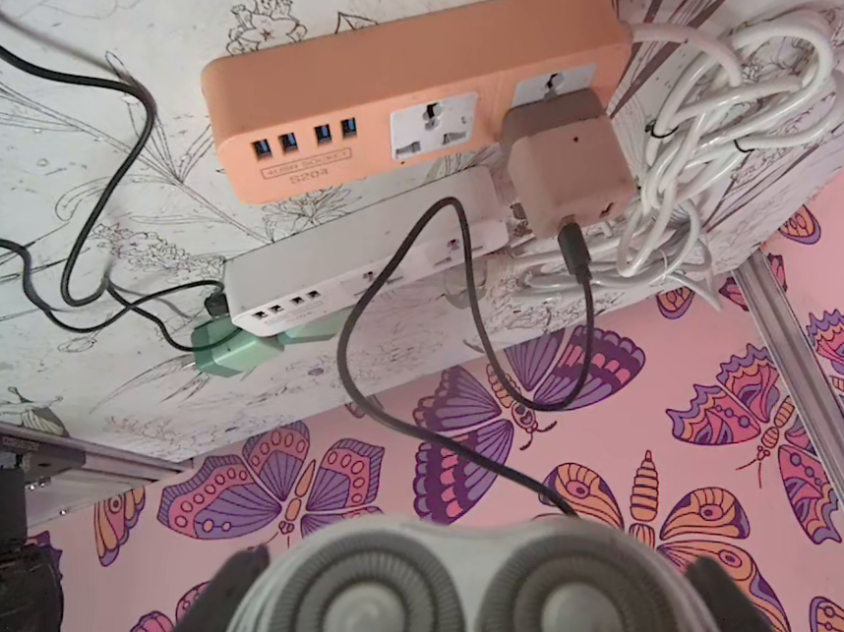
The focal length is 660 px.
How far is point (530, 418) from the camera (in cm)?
79.8
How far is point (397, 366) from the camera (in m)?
0.69
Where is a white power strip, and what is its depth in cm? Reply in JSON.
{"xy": [293, 282], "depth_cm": 35.8}
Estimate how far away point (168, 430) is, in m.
0.61
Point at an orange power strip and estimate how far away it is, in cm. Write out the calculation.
Location: (332, 110)
Edges: (214, 137), (630, 42)
Size in the image = sqrt((630 - 214)^2 + (137 - 42)^2) = 427 px
Real size: about 15.4 cm
Depth = focal length * real size / size in the image = 660 * 15.4 / 427 = 23.8 cm
